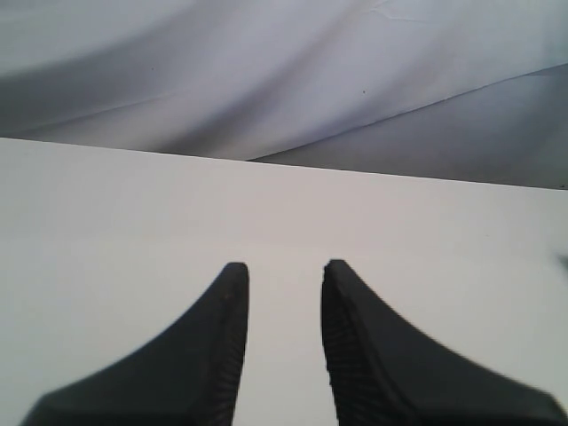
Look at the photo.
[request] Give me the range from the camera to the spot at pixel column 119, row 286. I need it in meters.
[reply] It's about 0.416 m away.
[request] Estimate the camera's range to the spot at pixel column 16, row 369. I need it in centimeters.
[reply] 32.6 cm or so.
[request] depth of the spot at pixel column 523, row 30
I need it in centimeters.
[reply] Its depth is about 85.1 cm.
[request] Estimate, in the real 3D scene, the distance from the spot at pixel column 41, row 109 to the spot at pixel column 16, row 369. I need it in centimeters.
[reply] It's about 73.3 cm.
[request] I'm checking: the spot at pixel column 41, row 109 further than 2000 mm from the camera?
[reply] Nope.
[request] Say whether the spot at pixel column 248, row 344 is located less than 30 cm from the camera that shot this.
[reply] Nope.
